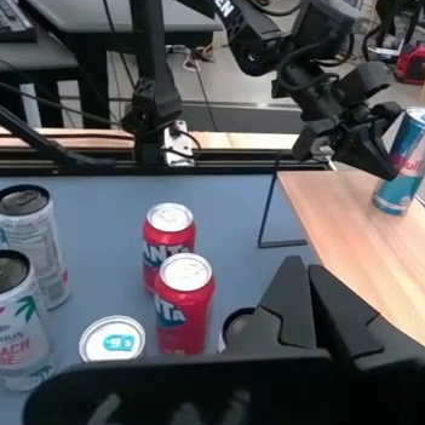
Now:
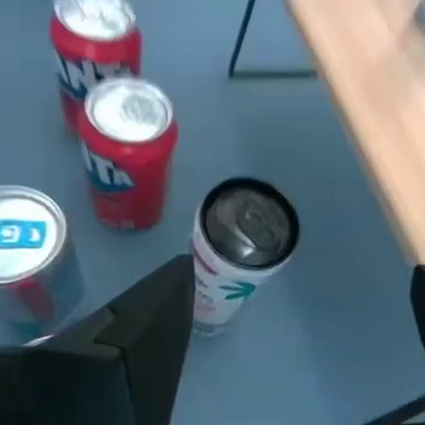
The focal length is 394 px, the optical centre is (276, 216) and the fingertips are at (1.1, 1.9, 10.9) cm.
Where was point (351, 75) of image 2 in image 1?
[329, 243]
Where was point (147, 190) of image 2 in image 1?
[194, 324]
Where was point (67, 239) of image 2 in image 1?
[144, 347]
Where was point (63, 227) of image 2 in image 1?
[143, 339]
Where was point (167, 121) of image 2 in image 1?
[208, 277]
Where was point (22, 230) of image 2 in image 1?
[121, 340]
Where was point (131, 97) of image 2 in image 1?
[186, 264]
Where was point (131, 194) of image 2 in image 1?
[183, 327]
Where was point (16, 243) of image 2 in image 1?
[117, 348]
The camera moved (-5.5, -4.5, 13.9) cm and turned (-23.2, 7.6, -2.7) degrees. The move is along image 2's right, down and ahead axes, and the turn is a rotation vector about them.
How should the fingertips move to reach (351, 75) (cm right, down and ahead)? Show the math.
Match in image 1: (329, 243)
Lens distortion: small
Corrected for the turn = (329, 243) rotated by (23.2, -7.6, 2.7) degrees = (280, 80)
Disparity in x = 280 − 351 = -71 px
Pixels from centre = 280 − 276 = 4 px
Depth = (focal length × move right − pixels from centre × move ahead) / disparity = (394 × (-5.5) − 4 × 13.9) / (-71) = (-2167 − 55.6) / (-71) = -2222.6 / (-71) = 31.3 cm
Right of the camera = (x − centre x) × depth / focal length = (351 − 276) × 31.3 / 394 = 6.0 cm
Down from the camera = (y − centre y) × depth / focal length = (75 − 216) × 31.3 / 394 = -11.2 cm
Offset = (right, down, depth) − fingertips = (6.0, -11.2, 31.3) − (1.1, 1.9, 10.9) = (4.9, -13.1, 20.4) cm
If I closed now, would that point be between the fingertips? no
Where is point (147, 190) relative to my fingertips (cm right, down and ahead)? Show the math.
Match in image 1: (194, 324)
Lens distortion: small
Corrected for the turn = (194, 324) rotated by (23.2, -7.6, 2.7) degrees = (138, 157)
Disparity in y = 157 − 190 = -33 px
Pixels from centre = 157 − 216 = -59 px
Depth = (focal length × move down − pixels from centre × move ahead) / disparity = (394 × (-4.5) − (-59) × 13.9) / (-33) = (-1773 − (-820.1)) / (-33) = -952.9 / (-33) = 28.9 cm
Right of the camera = (x − centre x) × depth / focal length = (147 − 276) × 28.9 / 394 = -9.5 cm
Down from the camera = (y − centre y) × depth / focal length = (190 − 216) × 28.9 / 394 = -1.9 cm
Offset = (right, down, depth) − fingertips = (-9.5, -1.9, 28.9) − (1.1, 1.9, 10.9) = (-10.6, -3.8, 18.0) cm
If I closed now, would that point be between the fingertips? no
